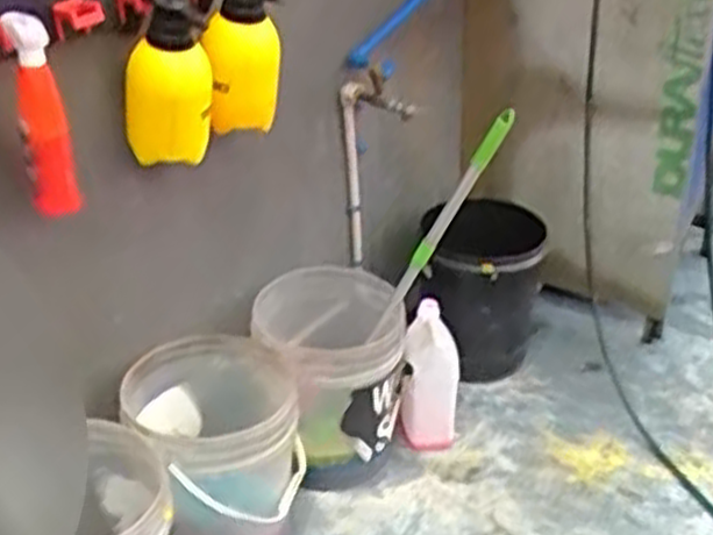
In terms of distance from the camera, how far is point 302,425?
189.3cm

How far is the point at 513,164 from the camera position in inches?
92.69

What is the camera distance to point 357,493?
201.7 cm

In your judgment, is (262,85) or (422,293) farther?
(422,293)

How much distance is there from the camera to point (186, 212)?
1.771 metres

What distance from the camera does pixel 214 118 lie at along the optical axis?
1555mm

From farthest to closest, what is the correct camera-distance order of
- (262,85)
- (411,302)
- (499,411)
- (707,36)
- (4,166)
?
1. (499,411)
2. (411,302)
3. (707,36)
4. (262,85)
5. (4,166)

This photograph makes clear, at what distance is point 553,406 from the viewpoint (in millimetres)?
2262

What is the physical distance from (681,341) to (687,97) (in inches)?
33.90

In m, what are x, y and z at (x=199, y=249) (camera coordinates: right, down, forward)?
(-0.299, -0.034, 1.801)

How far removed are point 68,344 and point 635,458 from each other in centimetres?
122.9

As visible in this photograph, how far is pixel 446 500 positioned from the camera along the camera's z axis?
2.053 meters

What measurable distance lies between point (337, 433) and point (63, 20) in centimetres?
94.0

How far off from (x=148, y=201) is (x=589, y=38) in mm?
955

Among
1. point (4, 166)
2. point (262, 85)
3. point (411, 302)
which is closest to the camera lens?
point (4, 166)

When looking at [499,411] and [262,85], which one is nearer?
[262,85]

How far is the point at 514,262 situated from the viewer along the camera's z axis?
215.8 centimetres

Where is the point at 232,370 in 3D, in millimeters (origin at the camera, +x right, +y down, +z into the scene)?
(-233, 194, 1761)

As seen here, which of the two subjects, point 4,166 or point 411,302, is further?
point 411,302

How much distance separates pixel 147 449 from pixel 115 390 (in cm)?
15.2

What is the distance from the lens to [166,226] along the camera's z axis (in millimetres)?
1748

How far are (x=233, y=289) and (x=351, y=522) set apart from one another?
0.575m

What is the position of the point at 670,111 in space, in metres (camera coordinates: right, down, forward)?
(0.690, -0.344, 2.021)
